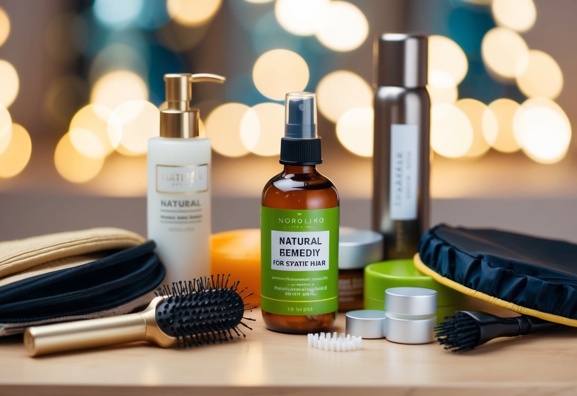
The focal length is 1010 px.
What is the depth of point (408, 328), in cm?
60.8
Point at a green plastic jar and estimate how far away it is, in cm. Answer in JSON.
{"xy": [406, 279], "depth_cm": 64.8}
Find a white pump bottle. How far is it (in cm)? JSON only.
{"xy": [181, 184], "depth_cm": 66.7}
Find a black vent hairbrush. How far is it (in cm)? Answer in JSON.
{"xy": [156, 321], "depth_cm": 59.0}
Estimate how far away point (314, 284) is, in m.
0.619
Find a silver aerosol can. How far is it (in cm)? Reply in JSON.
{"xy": [400, 142], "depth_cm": 72.4}
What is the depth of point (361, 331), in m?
0.620
